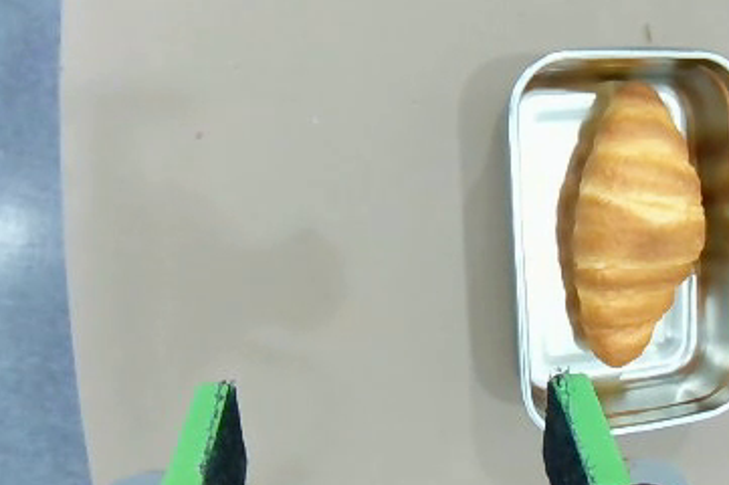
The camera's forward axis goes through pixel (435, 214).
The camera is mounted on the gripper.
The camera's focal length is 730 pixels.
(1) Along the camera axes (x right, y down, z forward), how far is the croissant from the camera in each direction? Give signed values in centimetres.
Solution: (9.4, 0.0, 34.6)
